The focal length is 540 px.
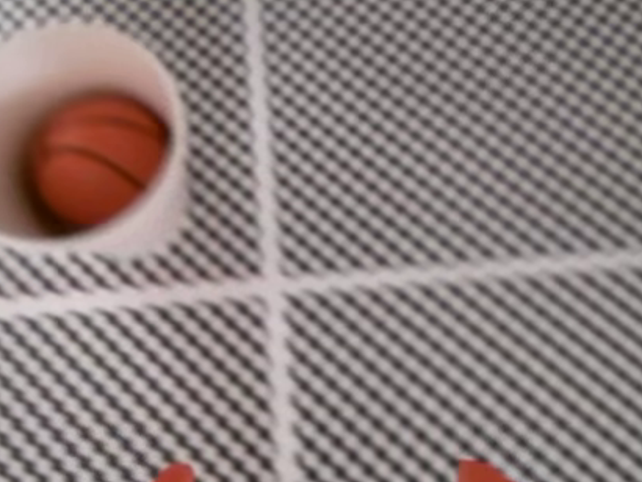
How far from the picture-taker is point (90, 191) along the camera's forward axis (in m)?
0.21

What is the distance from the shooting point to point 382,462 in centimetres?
26.9

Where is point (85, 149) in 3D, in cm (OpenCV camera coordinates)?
(-9.5, -3.7, 20.9)

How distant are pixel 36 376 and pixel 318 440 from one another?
0.14 m

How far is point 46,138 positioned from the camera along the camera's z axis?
0.679 feet

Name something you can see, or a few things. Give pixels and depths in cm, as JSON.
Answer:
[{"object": "mat", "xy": [509, 136], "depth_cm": 30.5}]

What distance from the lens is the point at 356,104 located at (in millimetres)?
302

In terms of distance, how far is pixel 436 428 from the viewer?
0.28 metres

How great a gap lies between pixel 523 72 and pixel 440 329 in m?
0.15

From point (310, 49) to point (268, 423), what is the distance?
0.20m

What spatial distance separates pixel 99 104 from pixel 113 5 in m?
0.12

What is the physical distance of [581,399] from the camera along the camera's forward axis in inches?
11.17

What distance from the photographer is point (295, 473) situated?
26.4 centimetres

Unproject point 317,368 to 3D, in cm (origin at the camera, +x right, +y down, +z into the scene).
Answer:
(-0.2, 6.3, 27.3)

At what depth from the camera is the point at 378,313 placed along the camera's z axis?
28.2 centimetres

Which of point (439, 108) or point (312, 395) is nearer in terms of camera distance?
point (312, 395)

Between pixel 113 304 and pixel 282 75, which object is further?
pixel 282 75
